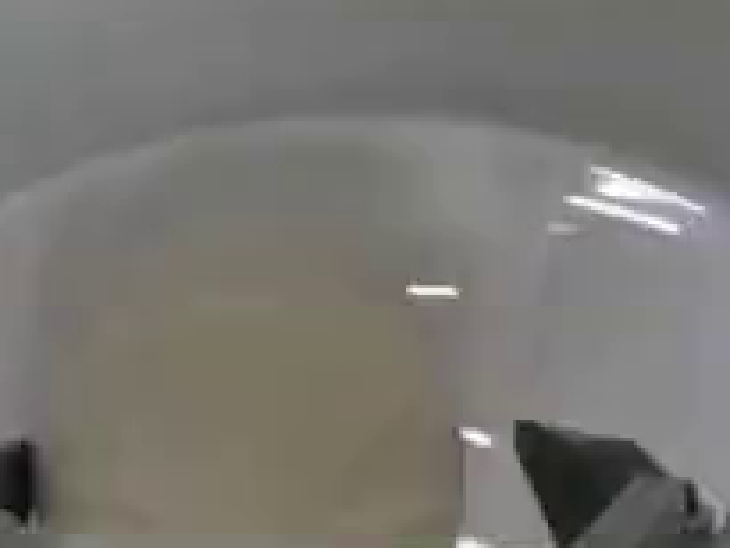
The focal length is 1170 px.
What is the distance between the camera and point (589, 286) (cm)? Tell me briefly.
Point (589, 286) appears at a camera distance of 22.8 centimeters.
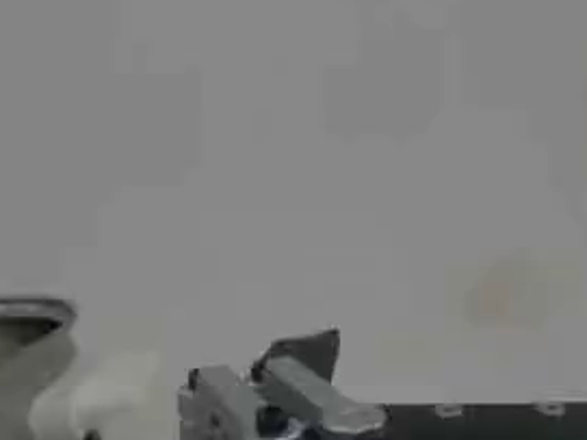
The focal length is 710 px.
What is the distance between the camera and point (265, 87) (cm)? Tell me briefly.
Point (265, 87) appears at a camera distance of 64.2 centimeters.
